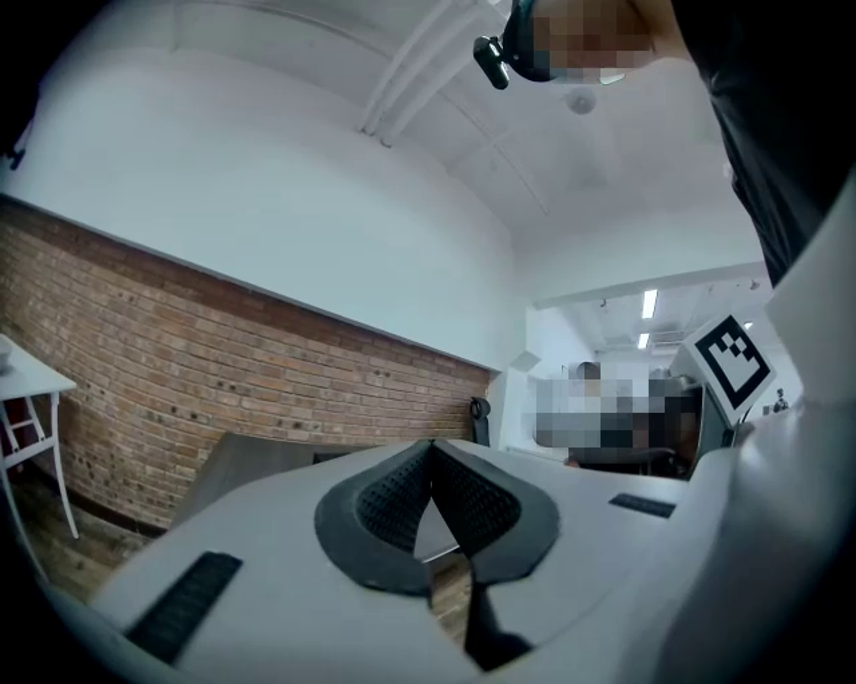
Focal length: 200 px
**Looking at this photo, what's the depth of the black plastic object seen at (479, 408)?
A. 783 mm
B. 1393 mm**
B. 1393 mm

